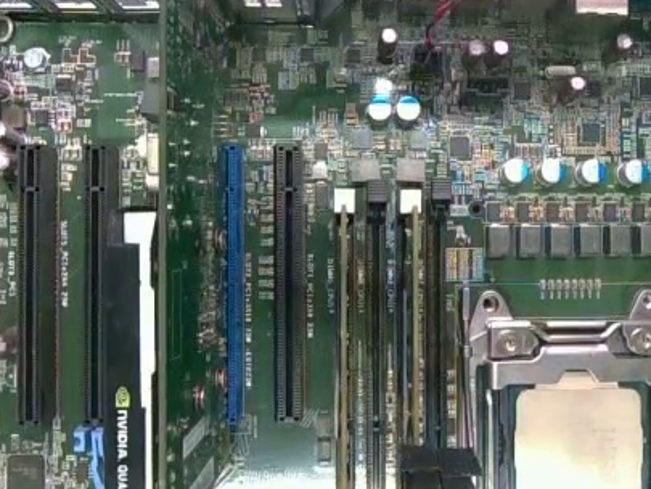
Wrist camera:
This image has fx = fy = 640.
### Say whether the CPU socket near <579, 439> is located less than 40 centimetres from the camera that shot this.
(A) No
(B) Yes
(B)

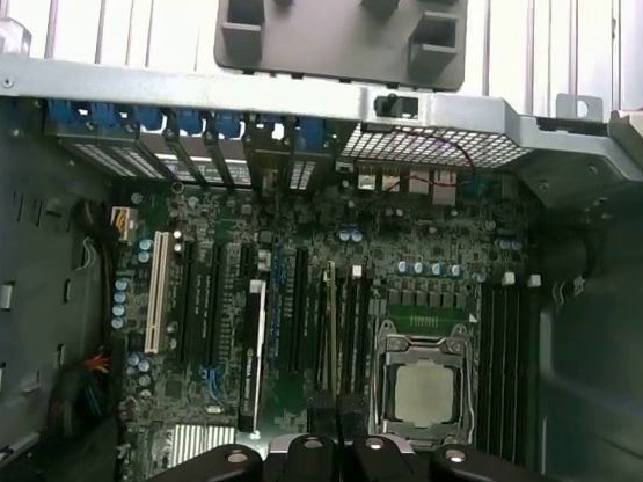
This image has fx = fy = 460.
### Say whether the CPU socket near <424, 392> is located less than 20 centimetres from the camera that shot this.
(A) No
(B) Yes
(A)

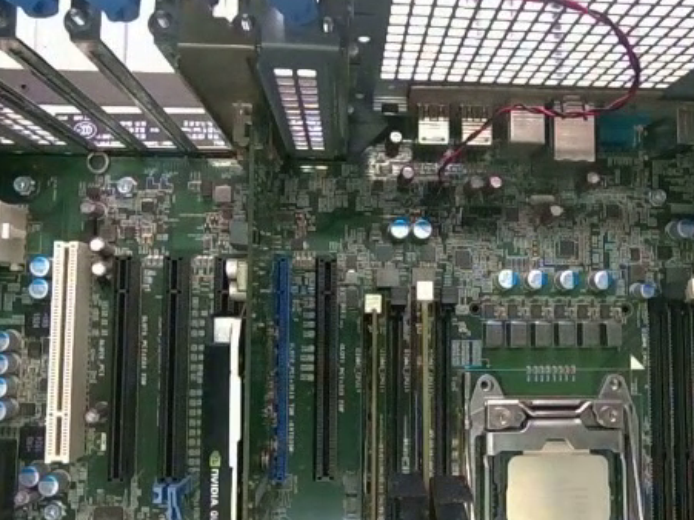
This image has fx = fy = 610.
### Say whether the CPU socket near <557, 483> is located less than 50 centimetres from the camera that shot this.
(A) No
(B) Yes
(B)

